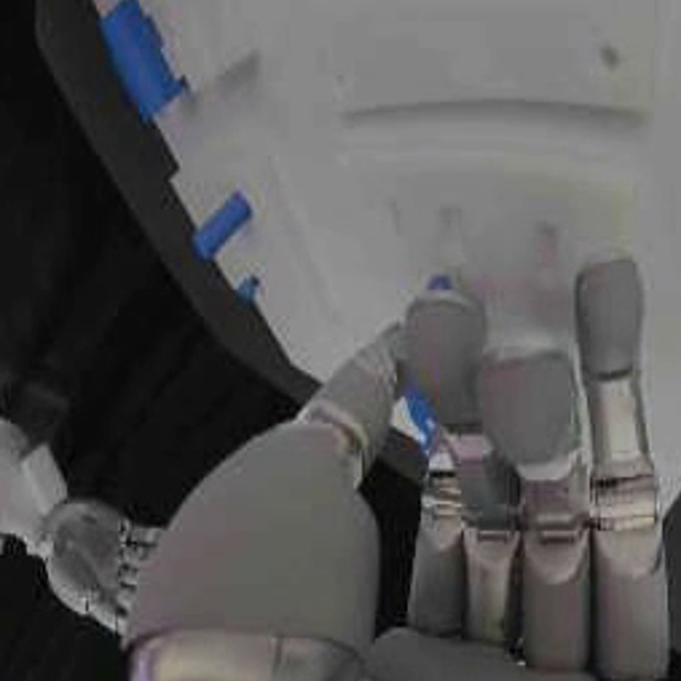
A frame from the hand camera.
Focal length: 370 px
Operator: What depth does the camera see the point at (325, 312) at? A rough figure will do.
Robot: 26 centimetres
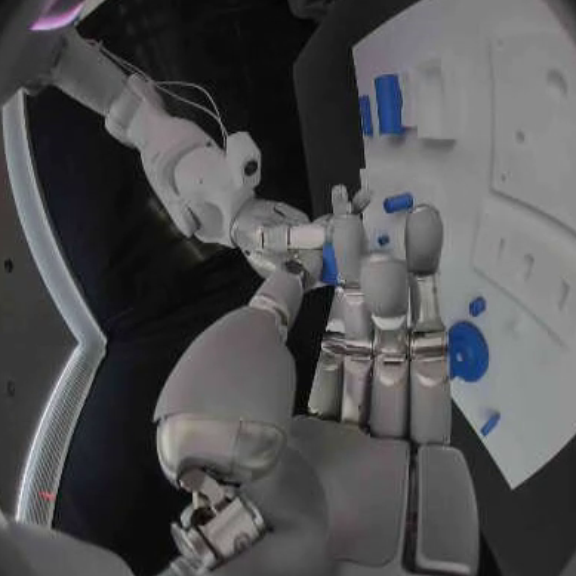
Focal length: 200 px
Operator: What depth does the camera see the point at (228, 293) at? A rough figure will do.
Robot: 147 centimetres
